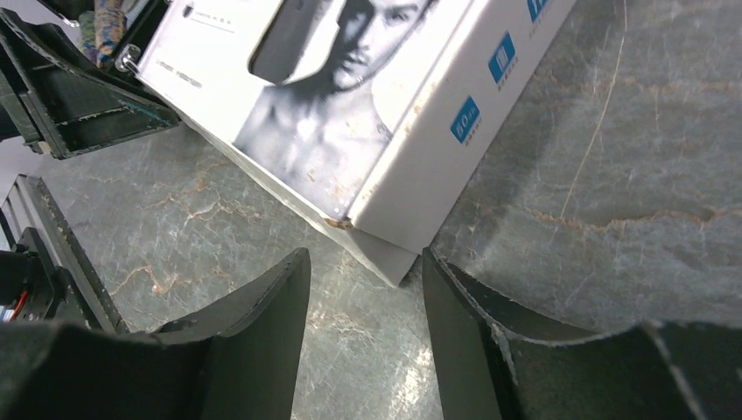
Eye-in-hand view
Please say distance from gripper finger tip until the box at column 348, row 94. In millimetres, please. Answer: ~65 millimetres
